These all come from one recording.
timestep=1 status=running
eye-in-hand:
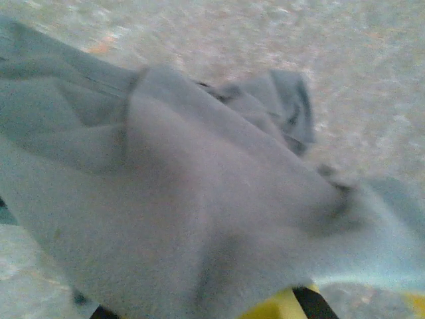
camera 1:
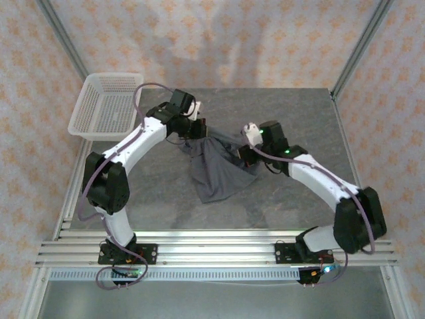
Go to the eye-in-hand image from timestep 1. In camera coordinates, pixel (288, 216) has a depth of 19.3 centimeters.
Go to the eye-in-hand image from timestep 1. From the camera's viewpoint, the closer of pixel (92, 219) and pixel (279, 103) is pixel (92, 219).
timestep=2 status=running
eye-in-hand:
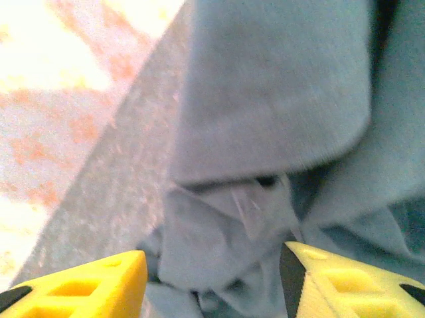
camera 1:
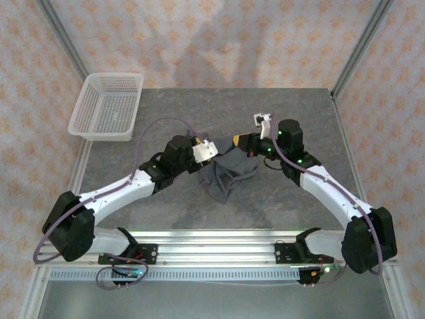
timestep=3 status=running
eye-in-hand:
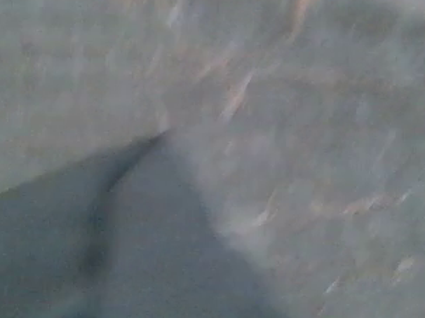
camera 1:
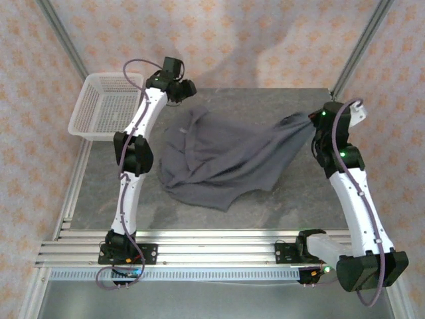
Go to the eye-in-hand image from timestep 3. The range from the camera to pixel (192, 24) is 26.3 centimeters.
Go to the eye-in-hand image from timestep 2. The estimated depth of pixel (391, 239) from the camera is 16.2 centimeters.
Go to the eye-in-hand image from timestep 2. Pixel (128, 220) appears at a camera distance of 37.8 centimeters.
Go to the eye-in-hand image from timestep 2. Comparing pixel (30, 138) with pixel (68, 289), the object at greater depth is pixel (30, 138).
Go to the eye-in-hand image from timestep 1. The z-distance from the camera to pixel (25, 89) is 19.3 centimeters.
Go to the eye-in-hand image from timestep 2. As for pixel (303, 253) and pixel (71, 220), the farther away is pixel (71, 220).
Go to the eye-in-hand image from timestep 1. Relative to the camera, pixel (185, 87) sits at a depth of 24.3 centimeters.
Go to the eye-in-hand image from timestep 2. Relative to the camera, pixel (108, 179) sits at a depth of 44.5 centimeters.
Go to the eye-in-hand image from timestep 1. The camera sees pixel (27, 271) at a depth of 19.7 centimeters.
